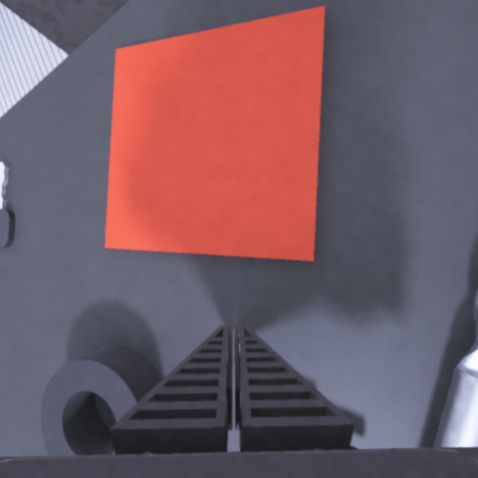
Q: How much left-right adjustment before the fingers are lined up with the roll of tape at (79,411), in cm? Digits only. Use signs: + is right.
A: -7.8
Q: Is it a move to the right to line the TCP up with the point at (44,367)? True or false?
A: false
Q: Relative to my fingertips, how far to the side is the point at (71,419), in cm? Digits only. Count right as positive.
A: -8.0
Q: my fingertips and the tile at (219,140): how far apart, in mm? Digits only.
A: 90
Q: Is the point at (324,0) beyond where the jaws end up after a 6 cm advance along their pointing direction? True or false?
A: false
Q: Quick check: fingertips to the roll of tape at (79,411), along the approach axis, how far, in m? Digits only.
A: 0.010
